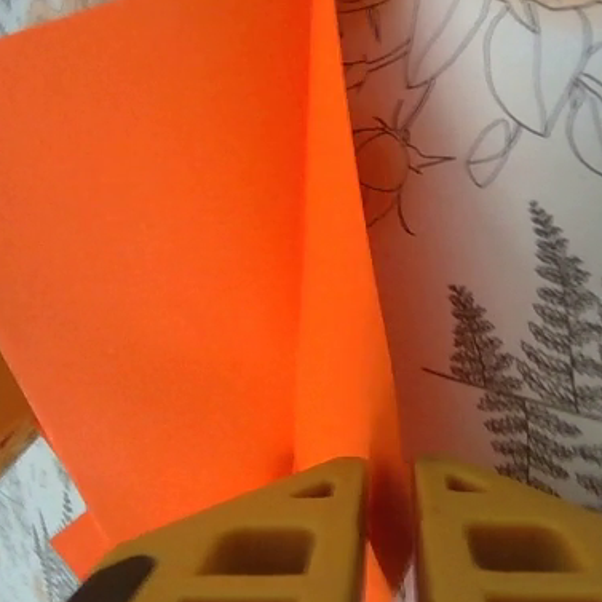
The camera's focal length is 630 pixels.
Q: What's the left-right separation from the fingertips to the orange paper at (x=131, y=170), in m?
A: 0.046 to the left
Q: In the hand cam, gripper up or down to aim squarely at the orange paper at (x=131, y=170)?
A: up
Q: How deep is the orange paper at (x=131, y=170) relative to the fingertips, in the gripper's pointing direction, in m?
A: 0.039
